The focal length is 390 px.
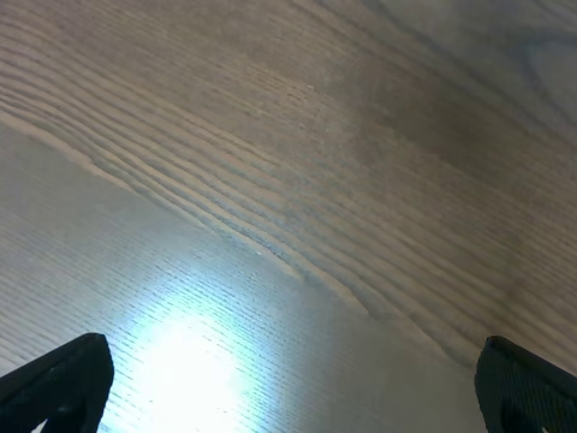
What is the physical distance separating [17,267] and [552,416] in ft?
1.247

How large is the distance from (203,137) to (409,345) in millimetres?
242

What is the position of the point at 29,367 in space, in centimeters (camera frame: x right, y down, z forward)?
(-4.9, 2.9, 7.4)

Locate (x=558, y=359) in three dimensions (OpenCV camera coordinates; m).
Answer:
(0.223, 0.118, 0.318)

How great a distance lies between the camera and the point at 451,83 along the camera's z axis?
319 millimetres

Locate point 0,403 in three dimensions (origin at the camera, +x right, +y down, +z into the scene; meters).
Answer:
(-0.046, 0.030, 0.062)

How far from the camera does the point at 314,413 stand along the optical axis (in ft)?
1.059

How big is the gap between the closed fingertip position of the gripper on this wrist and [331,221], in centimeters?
23.1

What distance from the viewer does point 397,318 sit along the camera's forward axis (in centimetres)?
32.1

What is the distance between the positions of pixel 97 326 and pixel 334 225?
0.708ft

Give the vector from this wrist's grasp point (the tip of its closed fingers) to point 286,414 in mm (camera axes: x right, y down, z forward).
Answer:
(-1, 131, 228)

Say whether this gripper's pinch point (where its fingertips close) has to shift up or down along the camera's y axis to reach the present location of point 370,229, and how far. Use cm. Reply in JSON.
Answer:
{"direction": "up", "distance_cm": 2.4}

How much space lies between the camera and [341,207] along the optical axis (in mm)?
322

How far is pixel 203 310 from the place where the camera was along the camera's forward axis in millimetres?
325

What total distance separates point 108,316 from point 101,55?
8.63 inches

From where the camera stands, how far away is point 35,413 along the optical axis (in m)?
0.070

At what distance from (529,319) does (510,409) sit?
0.935 feet

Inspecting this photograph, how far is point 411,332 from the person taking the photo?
0.320m

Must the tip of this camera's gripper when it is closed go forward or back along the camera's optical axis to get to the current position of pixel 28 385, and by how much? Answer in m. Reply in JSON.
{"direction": "back", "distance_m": 0.027}

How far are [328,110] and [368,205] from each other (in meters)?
0.085

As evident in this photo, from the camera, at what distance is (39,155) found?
1.076 feet

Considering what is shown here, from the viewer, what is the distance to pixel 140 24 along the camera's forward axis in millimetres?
325
